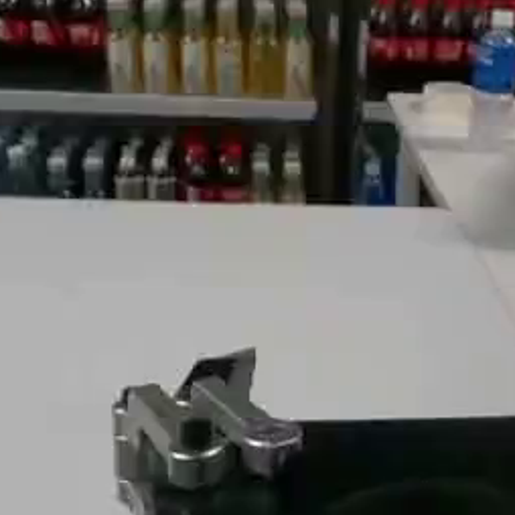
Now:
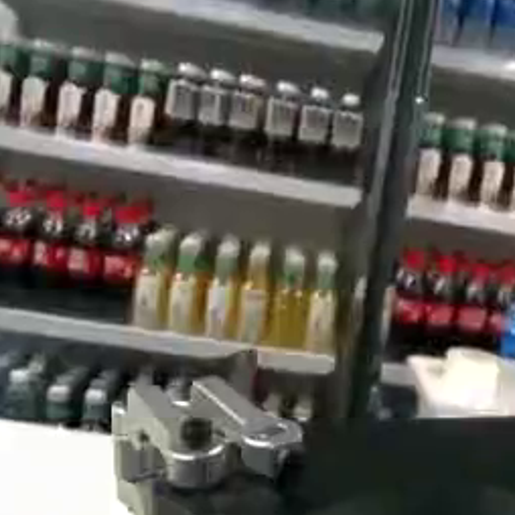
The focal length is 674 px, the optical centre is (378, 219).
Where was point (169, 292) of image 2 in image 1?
[142, 55]
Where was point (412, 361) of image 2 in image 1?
[392, 99]
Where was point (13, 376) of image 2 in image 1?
[9, 153]
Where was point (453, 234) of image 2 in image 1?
out of view
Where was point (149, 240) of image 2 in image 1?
[109, 2]
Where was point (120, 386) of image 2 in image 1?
[116, 150]
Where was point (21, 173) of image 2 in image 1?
out of view
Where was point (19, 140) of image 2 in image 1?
out of view
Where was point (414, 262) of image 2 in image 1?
out of view
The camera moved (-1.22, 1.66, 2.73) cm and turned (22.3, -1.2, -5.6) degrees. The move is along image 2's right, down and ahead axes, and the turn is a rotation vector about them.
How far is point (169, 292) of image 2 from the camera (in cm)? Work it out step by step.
Same point in image 1: (142, 55)
Lens distortion: small
Corrected for the turn = (142, 55) rotated by (-22.3, 1.2, 5.6) degrees = (167, 300)
Parallax in y = 300 - 292 = 8 px, too small to triangulate
Depth ≈ 140.4 cm
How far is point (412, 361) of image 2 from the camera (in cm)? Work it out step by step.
Same point in image 1: (392, 99)
Lens distortion: small
Corrected for the turn = (392, 99) rotated by (-22.3, 1.2, 5.6) degrees = (405, 367)
Parallax in x = 405 - 412 = -7 px, too small to triangulate
Depth ≈ 125.2 cm
